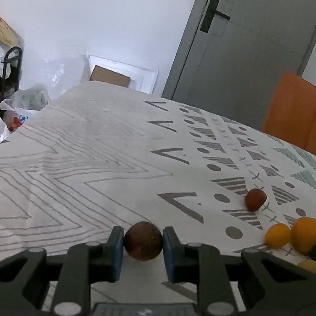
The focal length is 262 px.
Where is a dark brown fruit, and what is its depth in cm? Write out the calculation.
Pixel: (143, 240)
Opposite edges: (143, 221), (143, 261)
Size in the image = 261 - 221 = 40 px
Real size ≈ 2.3 cm
Depth = focal length * real size / size in the image = 262 * 2.3 / 40 = 15.1 cm
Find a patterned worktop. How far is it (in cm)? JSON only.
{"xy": [84, 161], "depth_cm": 24.2}
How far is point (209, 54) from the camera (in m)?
1.513
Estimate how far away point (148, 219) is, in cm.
20.4
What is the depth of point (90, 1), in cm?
134.4
